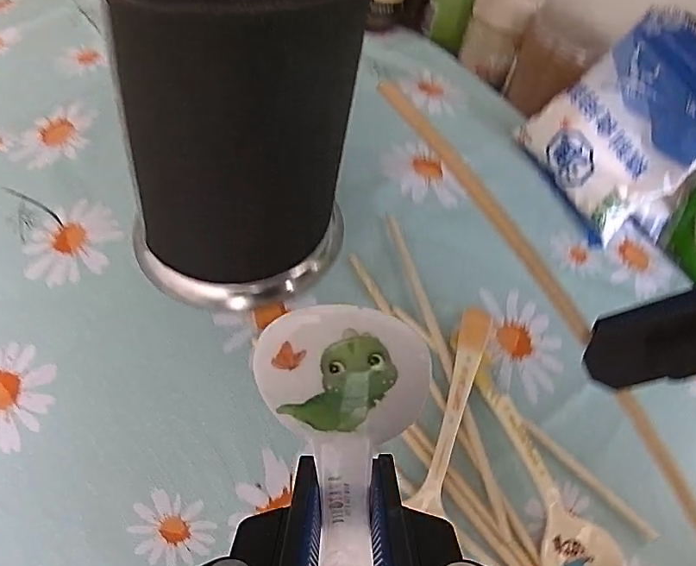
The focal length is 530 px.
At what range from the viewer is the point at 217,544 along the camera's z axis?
208mm

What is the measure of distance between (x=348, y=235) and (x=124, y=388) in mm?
154

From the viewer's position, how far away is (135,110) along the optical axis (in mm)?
187

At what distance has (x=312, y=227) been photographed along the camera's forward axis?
271 mm

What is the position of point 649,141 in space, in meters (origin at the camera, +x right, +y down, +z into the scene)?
(0.216, -0.108, 0.331)

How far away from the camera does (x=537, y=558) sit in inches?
8.64

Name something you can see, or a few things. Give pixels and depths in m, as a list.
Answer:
- daisy-print table (3, 247): 0.278 m
- black cup (235, 109): 0.181 m

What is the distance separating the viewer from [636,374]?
136 mm

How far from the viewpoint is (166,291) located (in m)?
0.275

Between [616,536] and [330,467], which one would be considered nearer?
[330,467]

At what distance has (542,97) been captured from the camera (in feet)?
1.265

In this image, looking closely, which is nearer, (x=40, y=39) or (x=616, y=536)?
(x=616, y=536)

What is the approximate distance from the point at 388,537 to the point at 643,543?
0.228 m

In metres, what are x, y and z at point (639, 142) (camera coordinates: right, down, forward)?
(0.209, -0.106, 0.335)

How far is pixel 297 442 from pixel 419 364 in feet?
0.447

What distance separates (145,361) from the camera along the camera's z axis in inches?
9.91

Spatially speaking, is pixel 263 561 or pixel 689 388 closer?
pixel 263 561

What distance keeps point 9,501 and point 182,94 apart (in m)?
0.198
